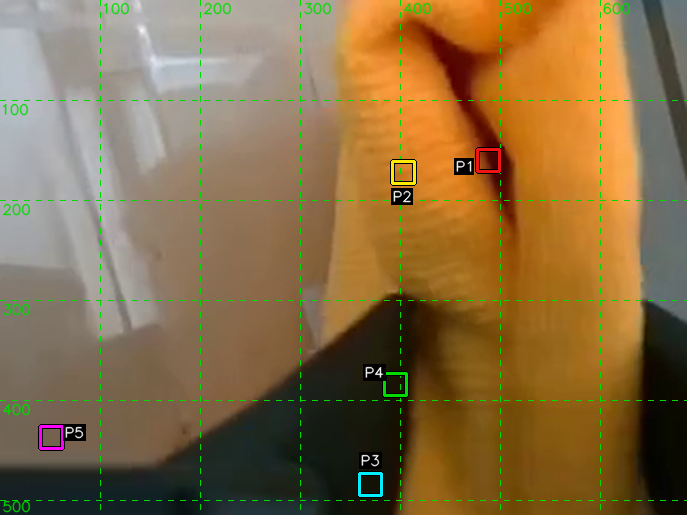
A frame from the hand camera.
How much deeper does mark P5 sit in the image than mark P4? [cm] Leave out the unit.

7.4

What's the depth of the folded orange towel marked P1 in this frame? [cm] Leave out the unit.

8.6

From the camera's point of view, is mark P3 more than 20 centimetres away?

No

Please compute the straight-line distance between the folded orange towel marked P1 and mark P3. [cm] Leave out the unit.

4.1

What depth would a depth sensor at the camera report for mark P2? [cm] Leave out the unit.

8.5

